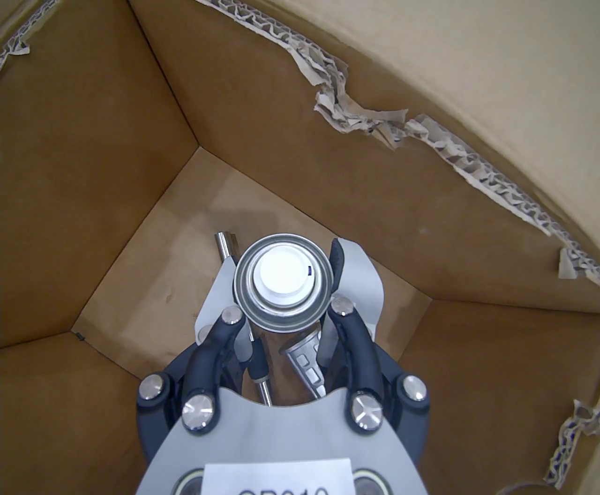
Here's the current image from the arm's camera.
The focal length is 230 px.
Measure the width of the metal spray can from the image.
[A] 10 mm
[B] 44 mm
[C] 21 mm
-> B
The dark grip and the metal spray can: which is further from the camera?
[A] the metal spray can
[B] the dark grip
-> B
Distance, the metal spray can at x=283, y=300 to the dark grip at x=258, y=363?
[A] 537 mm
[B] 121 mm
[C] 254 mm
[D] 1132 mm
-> B
